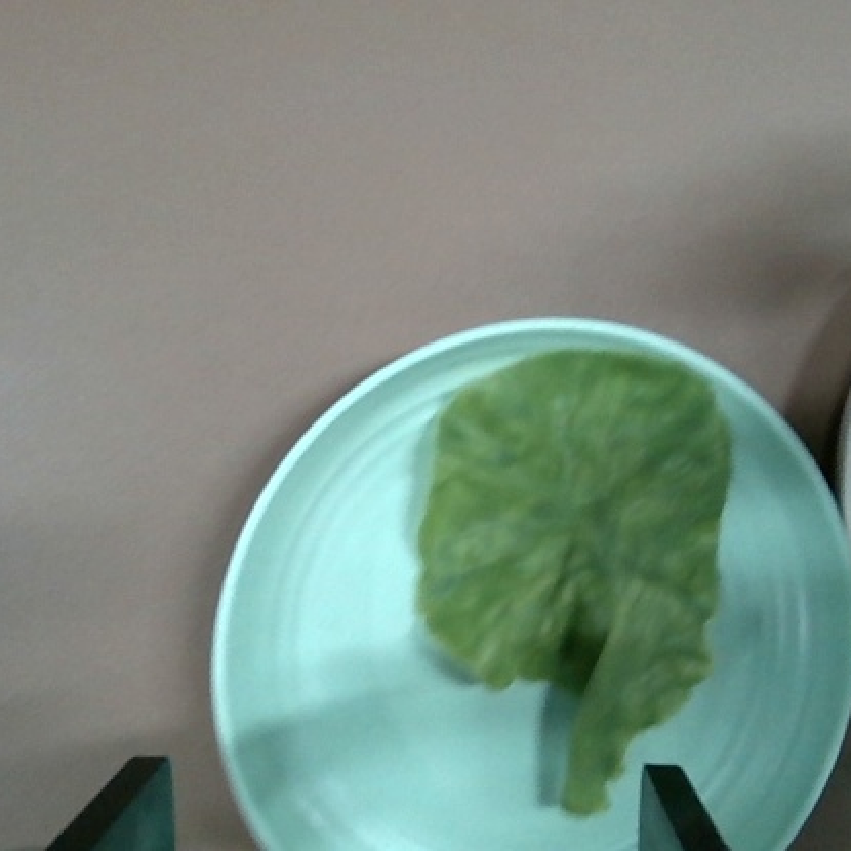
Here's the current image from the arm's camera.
1. For someone facing the lens head-on, which arm, right or left, could reach the dark green lettuce without crossing their body?
left
2. If I draw an arrow from the gripper to the dark green lettuce, does it point right or left?
right
